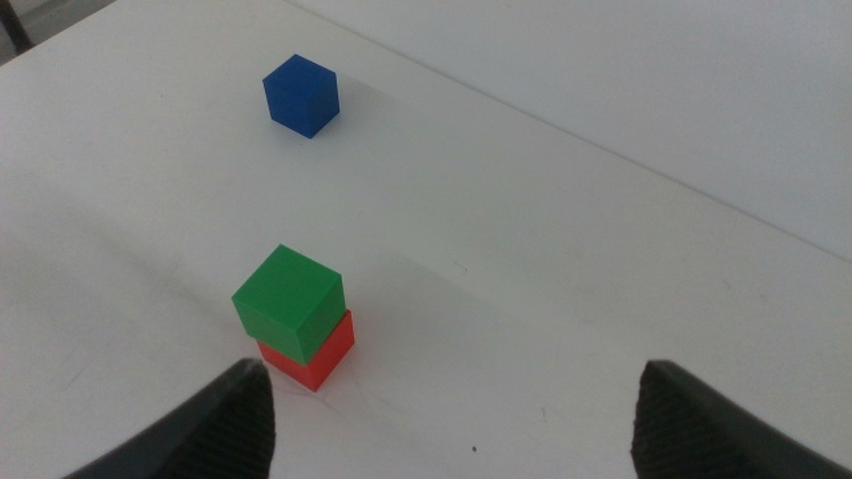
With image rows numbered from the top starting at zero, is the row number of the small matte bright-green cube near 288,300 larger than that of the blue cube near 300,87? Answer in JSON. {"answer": "yes"}
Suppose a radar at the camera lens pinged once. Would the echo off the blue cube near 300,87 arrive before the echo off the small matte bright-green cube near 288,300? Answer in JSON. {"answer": "no"}
